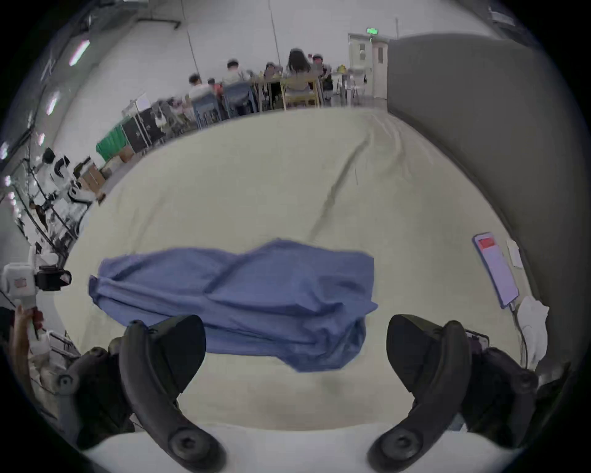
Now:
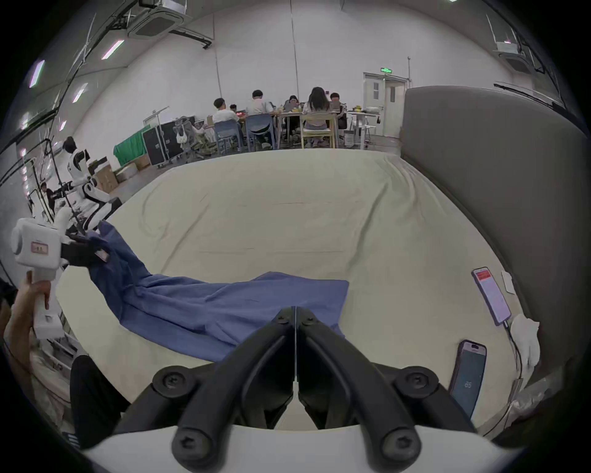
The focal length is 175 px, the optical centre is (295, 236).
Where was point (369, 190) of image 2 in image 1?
[347, 144]
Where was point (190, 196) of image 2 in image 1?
[161, 177]
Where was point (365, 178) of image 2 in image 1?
[344, 133]
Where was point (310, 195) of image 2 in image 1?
[278, 155]
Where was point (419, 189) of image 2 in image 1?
[407, 142]
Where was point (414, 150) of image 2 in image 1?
[401, 103]
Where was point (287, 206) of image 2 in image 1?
[251, 170]
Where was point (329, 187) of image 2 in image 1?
[301, 145]
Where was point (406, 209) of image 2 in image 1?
[390, 163]
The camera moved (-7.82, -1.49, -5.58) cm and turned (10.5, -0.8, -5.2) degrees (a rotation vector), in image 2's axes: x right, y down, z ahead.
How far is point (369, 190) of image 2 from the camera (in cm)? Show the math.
Same point in image 1: (347, 144)
Lens distortion: too large to triangulate
Depth by eye ≈ 61.9 cm
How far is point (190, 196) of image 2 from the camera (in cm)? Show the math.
Same point in image 1: (161, 177)
Lens distortion: too large to triangulate
Depth by eye ≈ 70.9 cm
